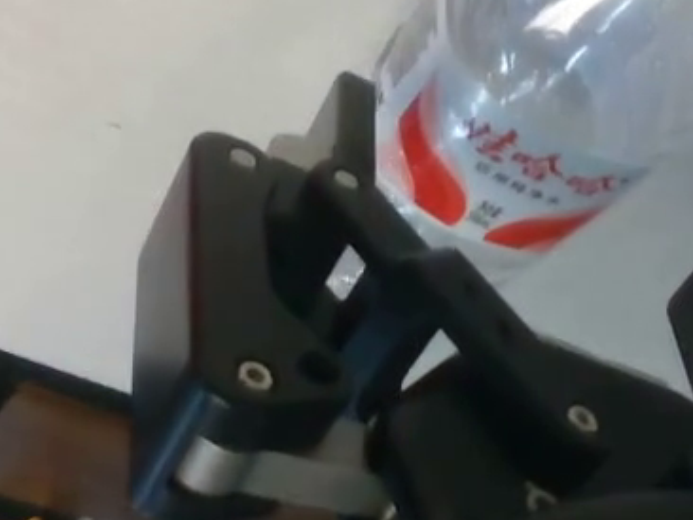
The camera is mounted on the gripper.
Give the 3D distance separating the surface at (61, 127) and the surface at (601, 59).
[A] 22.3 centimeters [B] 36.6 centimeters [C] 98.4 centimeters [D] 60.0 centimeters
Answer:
A
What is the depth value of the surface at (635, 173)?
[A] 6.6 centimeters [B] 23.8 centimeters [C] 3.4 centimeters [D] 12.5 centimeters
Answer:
B
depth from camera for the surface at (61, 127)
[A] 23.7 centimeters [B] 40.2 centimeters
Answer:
B
